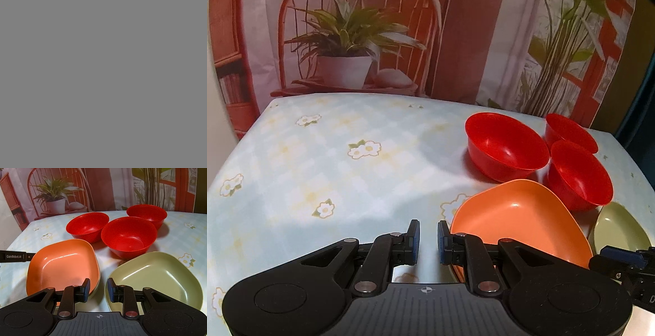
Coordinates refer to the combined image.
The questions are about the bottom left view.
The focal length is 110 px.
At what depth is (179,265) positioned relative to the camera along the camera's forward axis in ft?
0.564

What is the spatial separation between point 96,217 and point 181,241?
0.829 ft

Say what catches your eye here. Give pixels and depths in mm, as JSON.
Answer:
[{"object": "bowls", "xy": [129, 237], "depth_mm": 281}]

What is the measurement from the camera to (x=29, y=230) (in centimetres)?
47.5

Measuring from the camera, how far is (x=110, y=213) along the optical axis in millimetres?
434

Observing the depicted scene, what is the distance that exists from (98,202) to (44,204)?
13.77 inches

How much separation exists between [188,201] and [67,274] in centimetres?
56.2

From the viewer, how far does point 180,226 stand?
30.4 cm

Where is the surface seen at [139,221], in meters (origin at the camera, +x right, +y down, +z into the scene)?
(0.088, -0.073, 0.258)

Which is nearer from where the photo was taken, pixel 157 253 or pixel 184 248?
pixel 157 253

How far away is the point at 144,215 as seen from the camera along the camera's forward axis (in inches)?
13.24

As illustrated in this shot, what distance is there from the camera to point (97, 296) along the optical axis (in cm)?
19.0

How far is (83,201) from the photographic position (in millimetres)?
540

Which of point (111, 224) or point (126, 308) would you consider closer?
point (126, 308)

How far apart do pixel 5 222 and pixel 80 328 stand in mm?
1214

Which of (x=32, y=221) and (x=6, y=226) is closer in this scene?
(x=32, y=221)

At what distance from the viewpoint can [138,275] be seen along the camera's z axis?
7.80 inches

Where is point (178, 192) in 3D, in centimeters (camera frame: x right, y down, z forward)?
(33.0, -26.2, 36.5)
